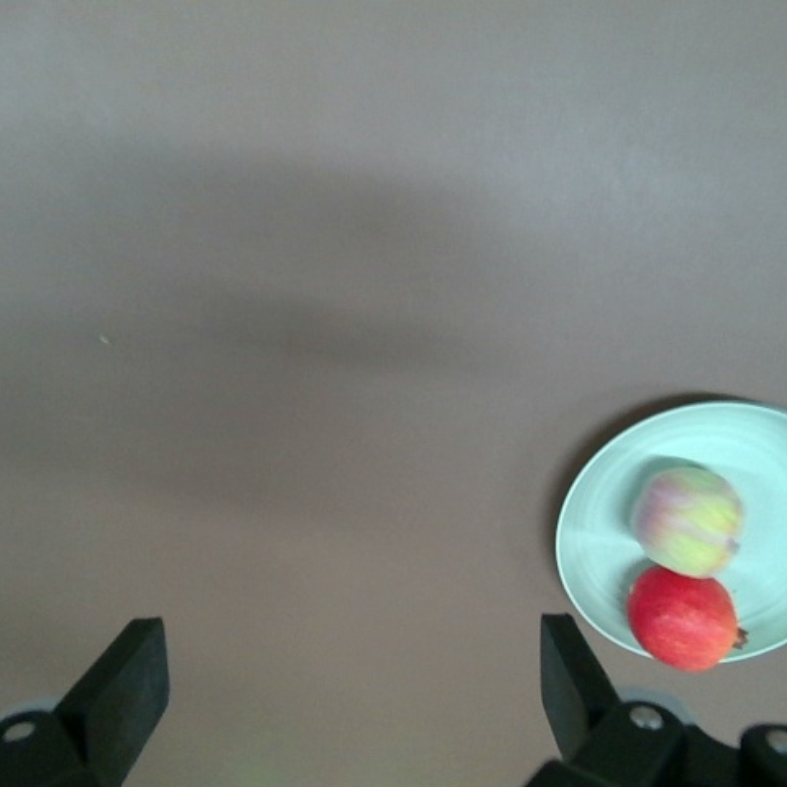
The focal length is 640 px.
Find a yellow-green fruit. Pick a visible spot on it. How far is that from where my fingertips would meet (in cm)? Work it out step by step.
Where the fingertips would meet: pixel (353, 627), depth: about 16.4 cm
Yellow-green fruit: pixel (689, 515), depth: about 42.7 cm
Forward = object depth - fingertip depth = 42.7 - 16.4 = 26.3 cm
Right of the fingertips: about 21.0 cm
Down from the fingertips: about 2.1 cm
Total distance = sqrt(forward^2 + right^2 + down^2) = sqrt(26.3^2 + 21.0^2 + 2.1^2) = 33.7 cm
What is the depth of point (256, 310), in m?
0.490
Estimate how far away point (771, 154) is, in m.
0.415
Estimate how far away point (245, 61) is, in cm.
43.4
